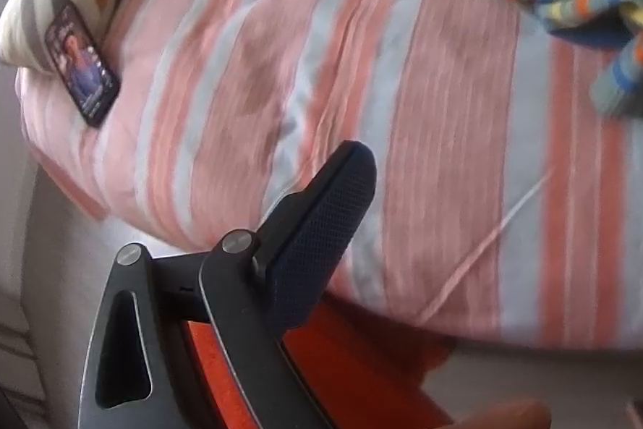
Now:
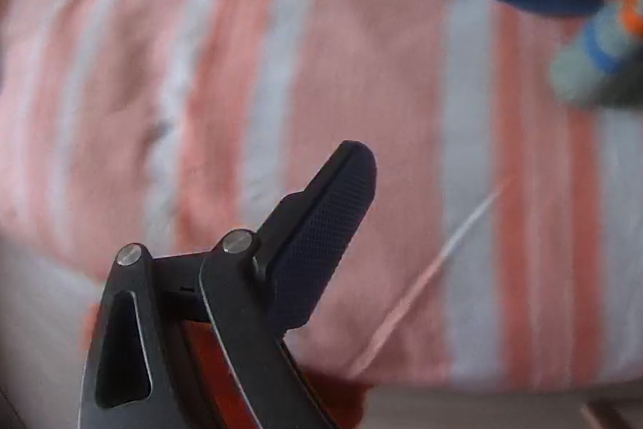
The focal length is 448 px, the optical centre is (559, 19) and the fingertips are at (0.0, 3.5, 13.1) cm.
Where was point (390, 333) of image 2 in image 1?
[456, 285]
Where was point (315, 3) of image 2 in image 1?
[414, 35]
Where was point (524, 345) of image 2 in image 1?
[557, 301]
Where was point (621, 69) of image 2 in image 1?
[637, 89]
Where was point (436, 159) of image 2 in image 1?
[502, 152]
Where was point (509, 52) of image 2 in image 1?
[564, 74]
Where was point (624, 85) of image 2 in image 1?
out of view
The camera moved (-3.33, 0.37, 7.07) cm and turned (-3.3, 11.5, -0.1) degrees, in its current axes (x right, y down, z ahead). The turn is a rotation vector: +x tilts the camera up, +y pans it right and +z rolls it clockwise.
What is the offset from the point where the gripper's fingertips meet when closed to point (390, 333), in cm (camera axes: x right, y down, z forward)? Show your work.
Match in image 1: (456, 285)
Lens distortion: too large to triangulate
Estimated depth ≈ 16.4 cm
Right of the camera ≈ -8.1 cm
Down from the camera ≈ 15.0 cm
Offset = (right, down, depth) - fingertips = (-8.1, 15.0, 16.4) - (0.0, 3.5, 13.1) = (-8.1, 11.5, 3.3) cm
Between the fingers? no
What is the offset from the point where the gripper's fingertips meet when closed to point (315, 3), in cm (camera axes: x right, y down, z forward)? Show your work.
Match in image 1: (414, 35)
Lens distortion: too large to triangulate
Estimated depth ≈ 23.7 cm
Right of the camera ≈ -14.4 cm
Down from the camera ≈ -1.0 cm
Offset = (right, down, depth) - fingertips = (-14.4, -1.0, 23.7) - (0.0, 3.5, 13.1) = (-14.4, -4.5, 10.6) cm
Between the fingers? no
